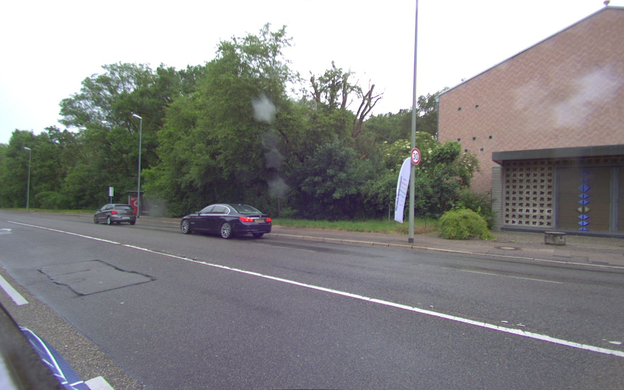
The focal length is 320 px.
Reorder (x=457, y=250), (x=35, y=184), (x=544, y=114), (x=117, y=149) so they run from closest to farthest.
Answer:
(x=457, y=250) < (x=544, y=114) < (x=117, y=149) < (x=35, y=184)

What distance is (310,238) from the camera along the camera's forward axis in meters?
14.2

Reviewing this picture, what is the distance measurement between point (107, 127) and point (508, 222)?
174 ft

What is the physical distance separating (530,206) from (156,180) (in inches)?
1328

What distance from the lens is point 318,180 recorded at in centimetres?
1978

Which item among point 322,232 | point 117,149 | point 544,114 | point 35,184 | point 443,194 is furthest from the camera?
point 35,184

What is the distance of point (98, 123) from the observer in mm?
47159

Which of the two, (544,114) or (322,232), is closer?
(322,232)

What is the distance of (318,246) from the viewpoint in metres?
11.8

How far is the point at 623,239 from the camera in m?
13.1

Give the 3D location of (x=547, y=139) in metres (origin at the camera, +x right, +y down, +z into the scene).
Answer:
(14.29, -3.15, 19.24)

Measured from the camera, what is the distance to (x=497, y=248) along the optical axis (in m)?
10.7

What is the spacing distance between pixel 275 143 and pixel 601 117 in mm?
18858

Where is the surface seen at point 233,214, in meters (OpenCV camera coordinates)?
(-3.20, 0.86, 14.03)

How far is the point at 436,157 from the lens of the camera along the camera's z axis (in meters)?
18.2

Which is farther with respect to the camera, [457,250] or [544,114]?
[544,114]

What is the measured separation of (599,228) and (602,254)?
7807 mm

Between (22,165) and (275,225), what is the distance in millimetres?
64631

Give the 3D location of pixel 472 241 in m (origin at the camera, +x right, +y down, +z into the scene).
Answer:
(6.23, 1.74, 12.25)

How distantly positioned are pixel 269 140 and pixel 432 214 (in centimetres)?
1059

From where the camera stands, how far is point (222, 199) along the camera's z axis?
28288 mm

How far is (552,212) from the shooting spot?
16.2 m
